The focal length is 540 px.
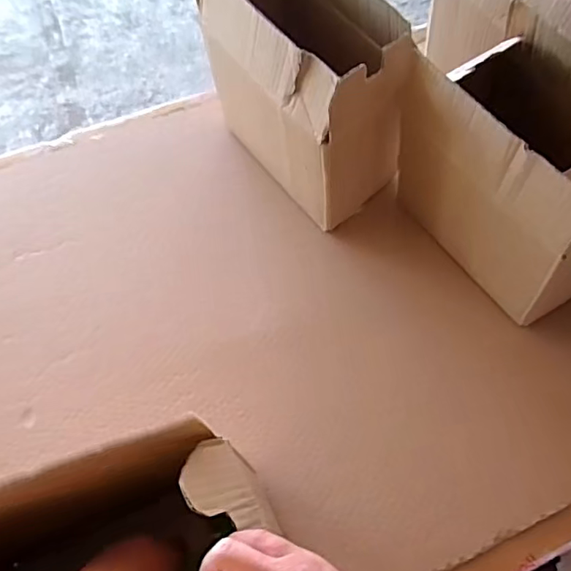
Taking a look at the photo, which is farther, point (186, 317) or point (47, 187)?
point (47, 187)

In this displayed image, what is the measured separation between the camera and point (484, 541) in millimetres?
488

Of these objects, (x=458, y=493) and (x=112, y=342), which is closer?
(x=458, y=493)

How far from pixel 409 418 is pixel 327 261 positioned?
0.210 metres

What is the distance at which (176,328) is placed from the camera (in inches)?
24.54

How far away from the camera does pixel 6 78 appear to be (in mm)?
1929

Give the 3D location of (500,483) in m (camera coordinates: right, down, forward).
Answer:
(0.208, 0.191, 0.505)

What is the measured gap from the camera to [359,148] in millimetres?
582

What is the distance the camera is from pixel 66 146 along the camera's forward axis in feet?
2.497

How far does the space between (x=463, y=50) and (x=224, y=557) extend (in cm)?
61.5

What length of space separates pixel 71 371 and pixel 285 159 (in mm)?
328

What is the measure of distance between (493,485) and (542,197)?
278mm

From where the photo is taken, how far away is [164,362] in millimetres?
604

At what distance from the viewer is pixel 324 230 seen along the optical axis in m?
0.652

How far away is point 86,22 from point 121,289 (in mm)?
1769

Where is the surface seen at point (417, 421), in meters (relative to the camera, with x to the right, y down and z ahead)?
(0.135, 0.139, 0.543)

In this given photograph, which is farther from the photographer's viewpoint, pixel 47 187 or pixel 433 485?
pixel 47 187

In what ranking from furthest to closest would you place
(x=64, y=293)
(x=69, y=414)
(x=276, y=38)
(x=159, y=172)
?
(x=159, y=172) → (x=64, y=293) → (x=69, y=414) → (x=276, y=38)

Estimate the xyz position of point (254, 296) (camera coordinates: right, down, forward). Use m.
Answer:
(-0.035, 0.013, 0.632)

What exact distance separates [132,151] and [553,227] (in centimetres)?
54.7

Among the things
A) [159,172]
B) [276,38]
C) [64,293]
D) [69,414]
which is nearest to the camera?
[276,38]

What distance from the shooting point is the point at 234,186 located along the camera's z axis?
2.286 ft

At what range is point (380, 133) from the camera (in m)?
0.583
